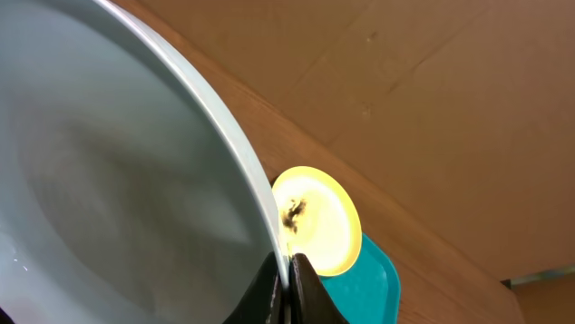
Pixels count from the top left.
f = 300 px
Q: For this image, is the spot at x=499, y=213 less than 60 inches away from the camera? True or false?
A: true
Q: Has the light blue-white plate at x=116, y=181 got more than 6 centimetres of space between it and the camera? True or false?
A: true
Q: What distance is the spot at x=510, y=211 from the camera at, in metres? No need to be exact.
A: 0.66
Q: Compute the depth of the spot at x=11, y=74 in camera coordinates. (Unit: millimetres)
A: 104
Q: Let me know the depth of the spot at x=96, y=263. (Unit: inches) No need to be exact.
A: 6
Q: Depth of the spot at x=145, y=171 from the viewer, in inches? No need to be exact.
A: 4
